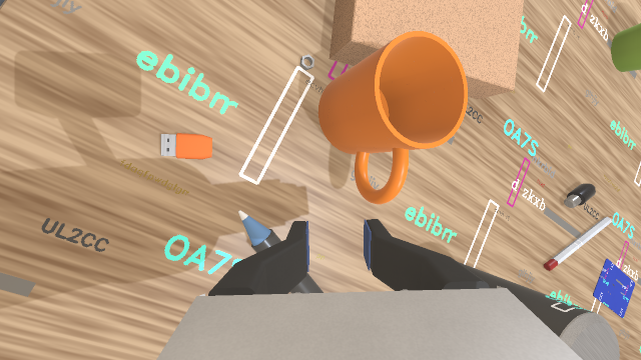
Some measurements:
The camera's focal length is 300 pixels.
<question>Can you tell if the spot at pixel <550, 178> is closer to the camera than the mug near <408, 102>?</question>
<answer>nope</answer>
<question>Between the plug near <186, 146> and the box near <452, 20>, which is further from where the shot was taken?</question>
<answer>box</answer>
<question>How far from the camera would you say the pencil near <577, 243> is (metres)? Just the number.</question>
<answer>0.357</answer>
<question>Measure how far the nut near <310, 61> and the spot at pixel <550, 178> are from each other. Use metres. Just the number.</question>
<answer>0.310</answer>
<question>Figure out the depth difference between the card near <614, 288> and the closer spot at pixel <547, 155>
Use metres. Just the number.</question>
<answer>0.061</answer>
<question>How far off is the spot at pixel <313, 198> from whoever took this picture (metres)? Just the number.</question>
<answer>0.238</answer>
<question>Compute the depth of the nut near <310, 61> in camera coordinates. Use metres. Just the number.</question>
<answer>0.230</answer>
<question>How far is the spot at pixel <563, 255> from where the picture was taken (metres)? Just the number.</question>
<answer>0.347</answer>
